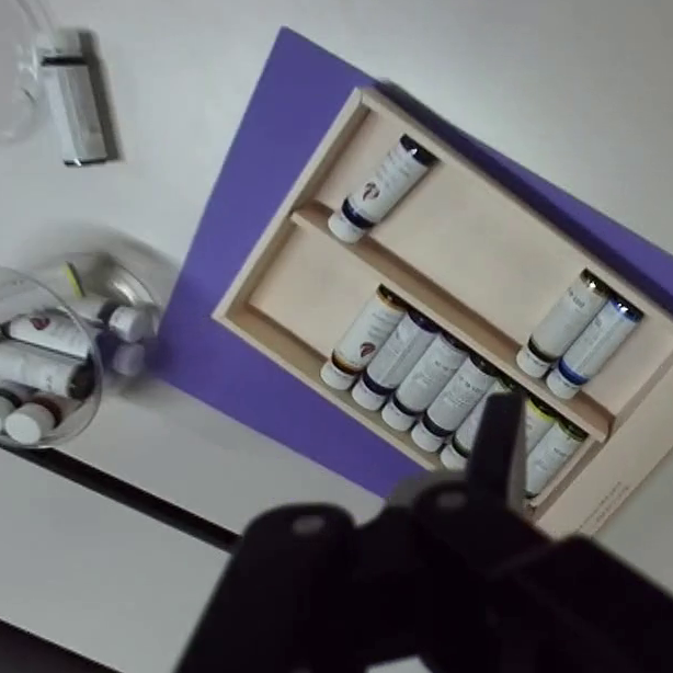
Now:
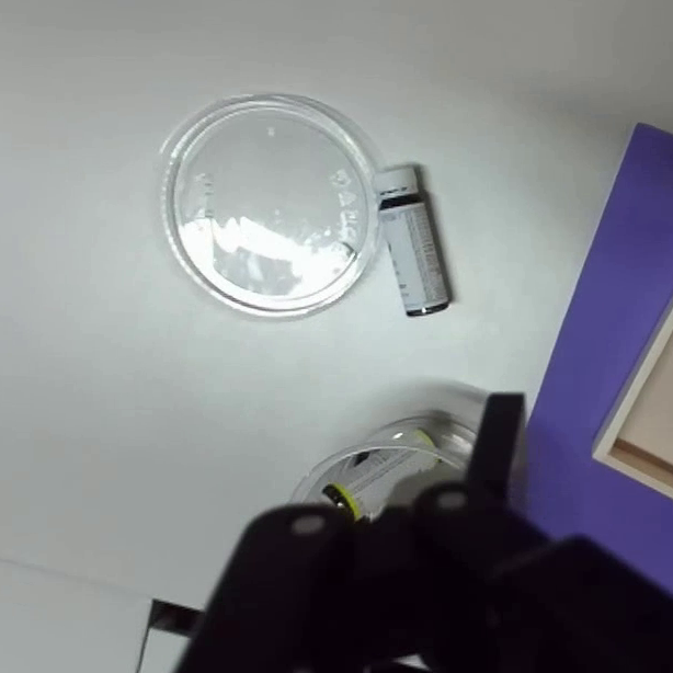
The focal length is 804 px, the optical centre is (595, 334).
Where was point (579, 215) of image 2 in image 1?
[226, 102]
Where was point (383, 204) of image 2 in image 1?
[44, 61]
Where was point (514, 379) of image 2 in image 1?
[165, 237]
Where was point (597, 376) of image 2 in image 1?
[238, 248]
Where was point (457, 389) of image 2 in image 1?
[117, 236]
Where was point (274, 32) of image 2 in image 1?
out of view
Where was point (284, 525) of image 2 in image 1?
on the gripper
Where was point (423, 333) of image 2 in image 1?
[89, 181]
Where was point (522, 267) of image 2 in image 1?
[175, 140]
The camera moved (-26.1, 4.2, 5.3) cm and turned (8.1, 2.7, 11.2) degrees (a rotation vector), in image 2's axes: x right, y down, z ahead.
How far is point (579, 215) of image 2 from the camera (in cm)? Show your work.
Match in image 1: (226, 102)
Lens distortion: small
Without the rotation = (226, 102) rotated by (-8.1, -2.7, -11.2) degrees = (161, 295)
Disparity in x = 161 - 579 = -418 px
Pixels from centre = 161 - 595 = -434 px
Depth = (focal length × move right - pixels from centre × move ahead) / disparity = (804 × (-26.1) - (-434) × 5.3) / (-418) = (-20984.4 - (-2300.2)) / (-418) = -18684.2 / (-418) = 44.7 cm
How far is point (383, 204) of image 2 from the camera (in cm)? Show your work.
Match in image 1: (44, 61)
Lens distortion: small
Without the rotation = (44, 61) rotated by (-8.1, -2.7, -11.2) degrees = (-29, 290)
Disparity in x = -29 - 383 = -412 px
Pixels from centre = -29 - 595 = -624 px
Depth = (focal length × move right - pixels from centre × move ahead) / disparity = (804 × (-26.1) - (-624) × 5.3) / (-412) = (-20984.4 - (-3307.2)) / (-412) = -17677.2 / (-412) = 42.9 cm
